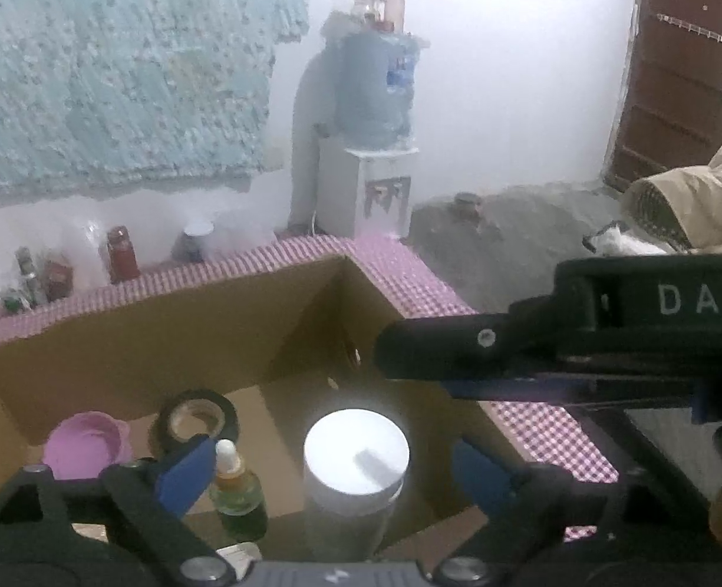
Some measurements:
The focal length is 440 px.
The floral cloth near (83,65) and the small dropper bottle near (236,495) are 129.0cm apart.
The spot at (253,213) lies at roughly 157.1cm from the camera.
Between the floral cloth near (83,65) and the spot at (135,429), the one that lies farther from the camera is the floral cloth near (83,65).
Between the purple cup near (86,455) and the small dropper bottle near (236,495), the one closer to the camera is the small dropper bottle.
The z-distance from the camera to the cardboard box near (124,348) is 30.0cm.
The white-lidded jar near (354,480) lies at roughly 19.3cm from the camera.
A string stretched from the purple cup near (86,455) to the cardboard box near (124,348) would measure 9.5cm.
